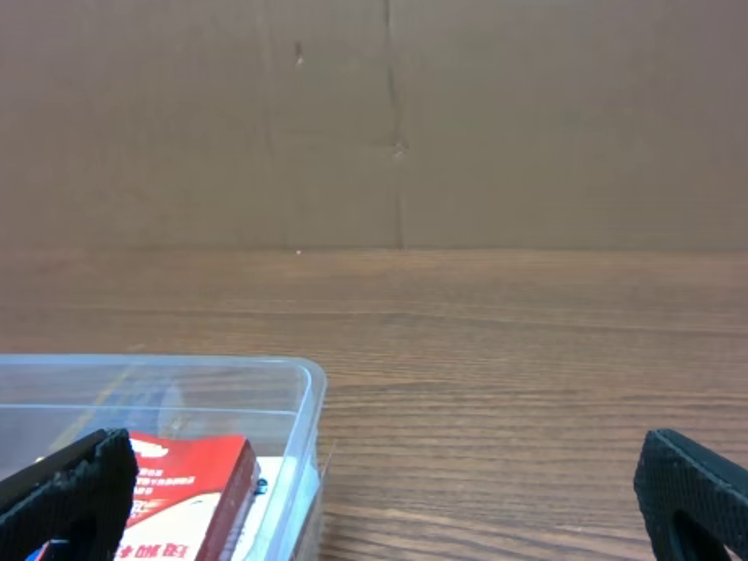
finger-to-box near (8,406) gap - 12.7 inches
